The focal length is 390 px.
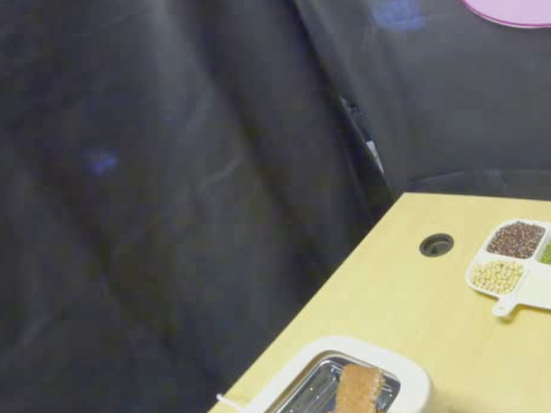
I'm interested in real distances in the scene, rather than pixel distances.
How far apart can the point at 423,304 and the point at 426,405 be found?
29.0 cm

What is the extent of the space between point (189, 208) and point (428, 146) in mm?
489

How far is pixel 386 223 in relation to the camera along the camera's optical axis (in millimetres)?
684

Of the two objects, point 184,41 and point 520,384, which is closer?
point 520,384

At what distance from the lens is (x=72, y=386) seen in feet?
1.705

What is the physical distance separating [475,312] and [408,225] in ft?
0.866

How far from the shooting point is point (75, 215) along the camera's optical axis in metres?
0.558

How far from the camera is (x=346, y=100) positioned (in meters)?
0.797

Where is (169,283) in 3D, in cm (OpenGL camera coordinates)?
(-18.0, -13.8, -62.5)

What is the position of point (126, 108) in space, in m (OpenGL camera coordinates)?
(-0.253, 0.192, -0.603)

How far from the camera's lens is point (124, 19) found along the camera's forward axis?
59.3 centimetres

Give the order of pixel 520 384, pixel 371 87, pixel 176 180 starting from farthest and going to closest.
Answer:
pixel 371 87
pixel 176 180
pixel 520 384

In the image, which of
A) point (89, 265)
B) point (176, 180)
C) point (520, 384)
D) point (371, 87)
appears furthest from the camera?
point (371, 87)

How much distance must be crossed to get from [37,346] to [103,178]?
0.317m

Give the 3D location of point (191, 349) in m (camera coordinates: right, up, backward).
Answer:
(-0.156, -0.275, -0.632)

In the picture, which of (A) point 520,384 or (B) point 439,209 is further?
(B) point 439,209

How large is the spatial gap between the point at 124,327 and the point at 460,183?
71.2 centimetres

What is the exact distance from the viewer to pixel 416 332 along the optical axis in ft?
1.402

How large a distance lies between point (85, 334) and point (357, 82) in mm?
719

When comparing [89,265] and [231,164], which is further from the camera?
[231,164]

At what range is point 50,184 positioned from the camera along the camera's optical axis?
1.768 ft

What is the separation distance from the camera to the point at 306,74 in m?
0.774

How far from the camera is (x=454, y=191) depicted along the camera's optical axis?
2.525 feet
